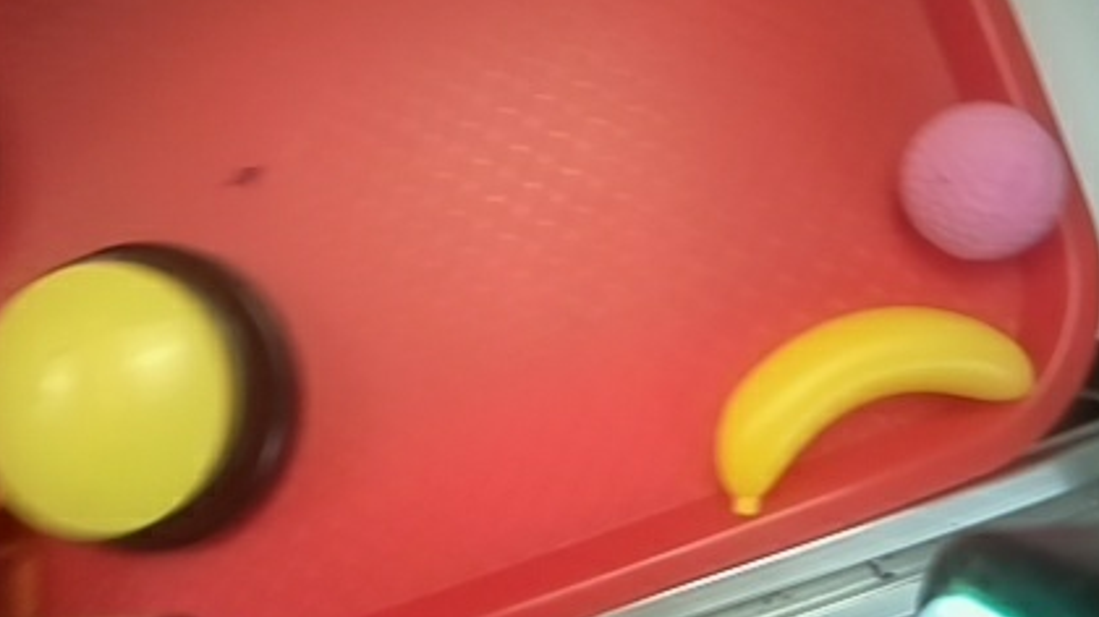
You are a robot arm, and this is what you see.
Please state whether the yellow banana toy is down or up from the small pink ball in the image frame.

down

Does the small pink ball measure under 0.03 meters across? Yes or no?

no

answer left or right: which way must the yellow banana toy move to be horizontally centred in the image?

left

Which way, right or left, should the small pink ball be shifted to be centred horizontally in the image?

left

